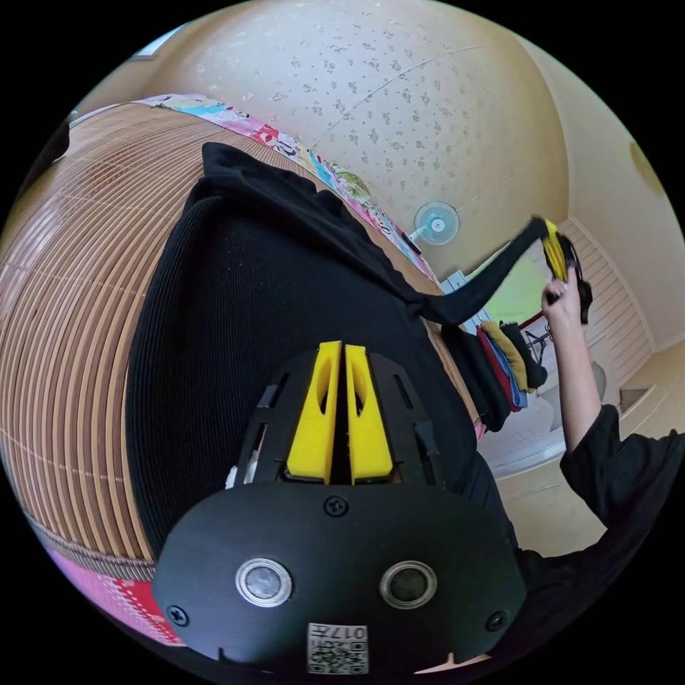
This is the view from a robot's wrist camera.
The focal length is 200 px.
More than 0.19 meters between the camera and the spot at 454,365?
Yes
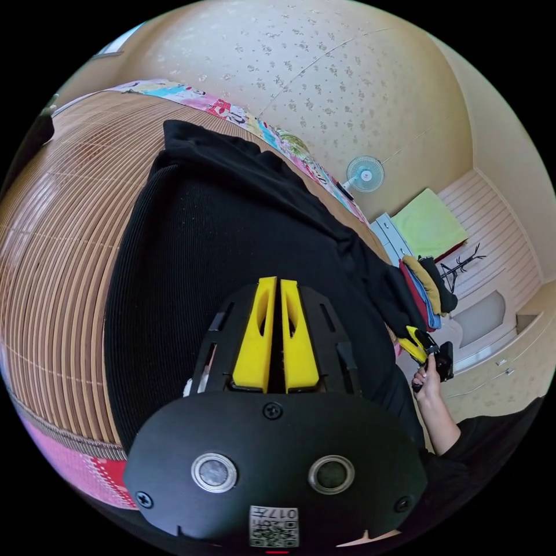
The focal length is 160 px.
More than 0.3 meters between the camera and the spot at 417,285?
Yes
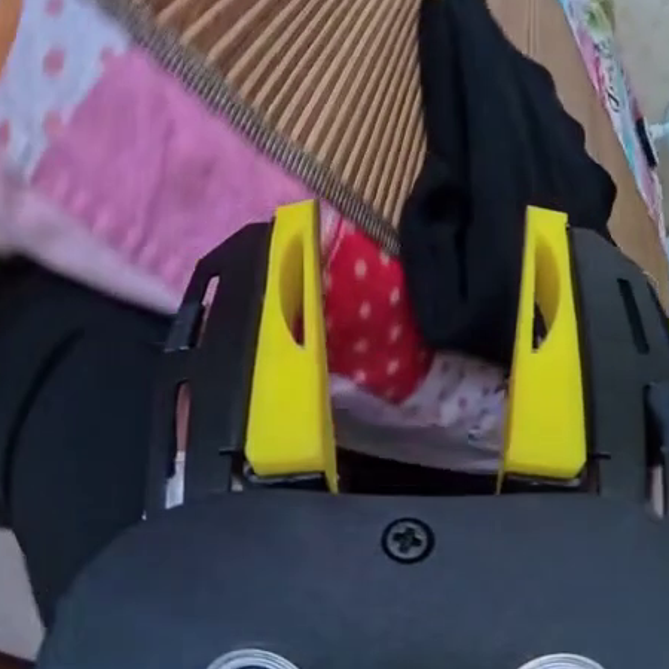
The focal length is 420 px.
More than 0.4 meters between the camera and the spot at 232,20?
No
